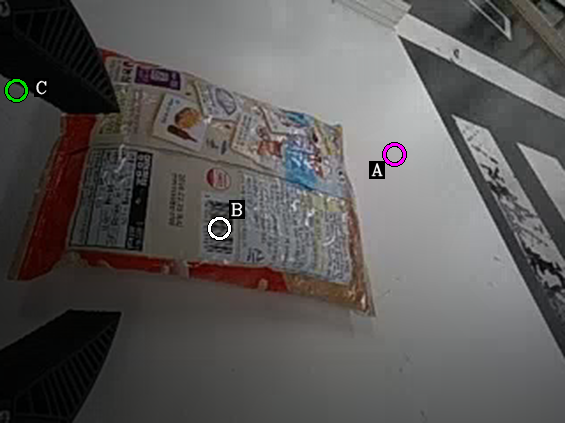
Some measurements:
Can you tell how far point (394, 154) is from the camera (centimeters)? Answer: 44.8
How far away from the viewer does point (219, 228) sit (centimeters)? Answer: 21.5
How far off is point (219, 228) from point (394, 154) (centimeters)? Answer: 29.5
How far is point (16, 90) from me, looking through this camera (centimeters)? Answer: 24.1
